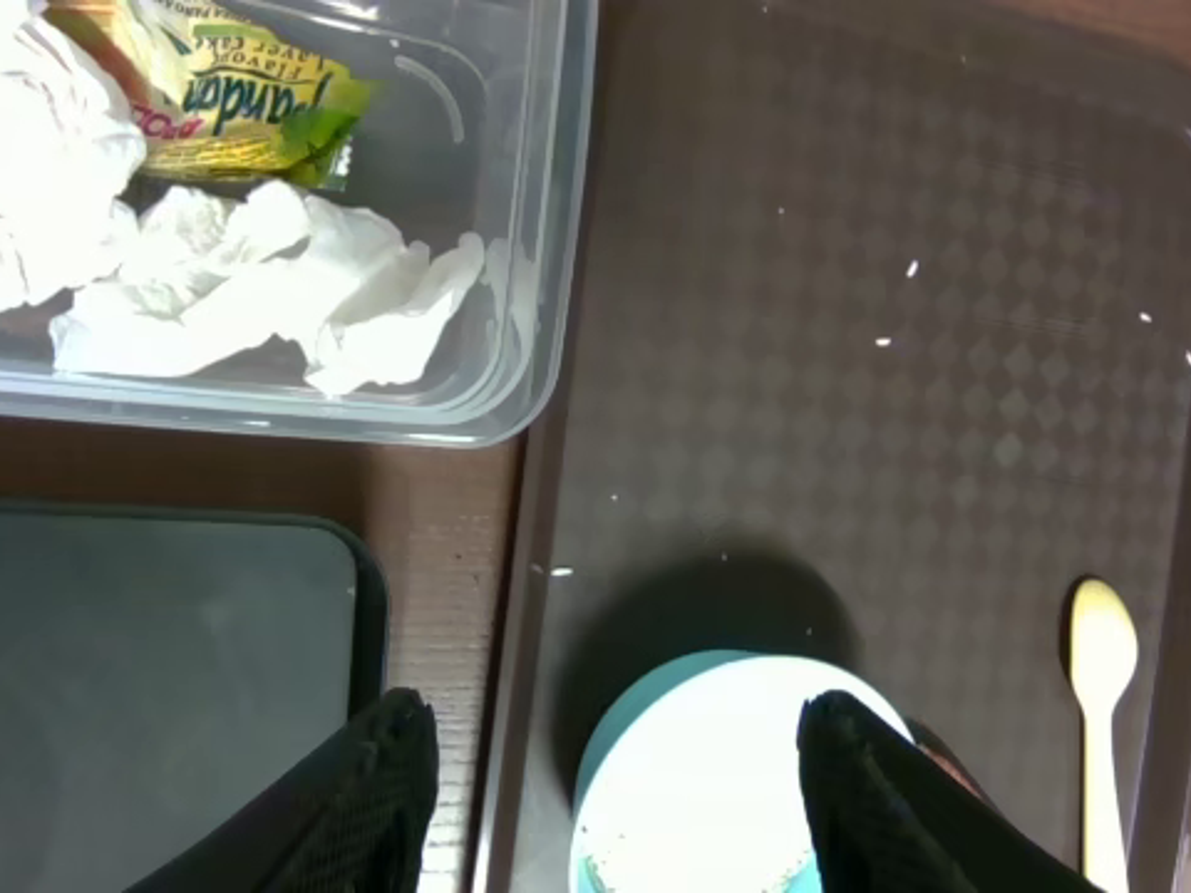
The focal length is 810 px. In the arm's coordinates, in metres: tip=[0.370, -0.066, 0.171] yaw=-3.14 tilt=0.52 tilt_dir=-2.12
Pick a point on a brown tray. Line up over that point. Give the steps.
Brown tray: at (896, 417)
Spot straight below the gripper: (457, 537)
Offset right in the picture ≈ 0.164 m
Offset up in the picture ≈ 0.042 m
Picture right, in the arm's axes = (cos(yaw), sin(yaw)) = (cos(-3.14), sin(-3.14)) = (-1.000, -0.002)
Picture up, in the arm's axes = (-sin(yaw), cos(yaw)) = (0.002, -1.000)
Move = offset right · picture right + offset up · picture up = 0.164 · (-1.000, -0.002) + 0.042 · (0.002, -1.000) = (-0.164, -0.042) m
Target = tip + move = (0.370, -0.066) + (-0.164, -0.042) = (0.206, -0.108) m
Distance to move = √((-0.164)² + (-0.042)²) = 0.169 m
Lined up before moving (within 0.02 m)? 0.169 ≥ 0.02, so no
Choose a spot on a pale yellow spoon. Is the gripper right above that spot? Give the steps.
Pale yellow spoon: at (1100, 621)
Spot straight below the gripper: (457, 537)
Offset right in the picture ≈ 0.260 m
Offset up in the picture ≈ -0.040 m
Picture right, in the arm's axes = (cos(yaw), sin(yaw)) = (cos(-3.14), sin(-3.14)) = (-1.000, -0.002)
Picture up, in the arm's axes = (-sin(yaw), cos(yaw)) = (0.002, -1.000)
Move = offset right · picture right + offset up · picture up = 0.260 · (-1.000, -0.002) + (-0.040) · (0.002, -1.000) = (-0.260, 0.039) m
Target = tip + move = (0.370, -0.066) + (-0.260, 0.039) = (0.110, -0.027) m
Distance to move = √((-0.260)² + 0.039²) = 0.263 m
Lined up (within 0.02 m)? 0.263 ≥ 0.02, so no
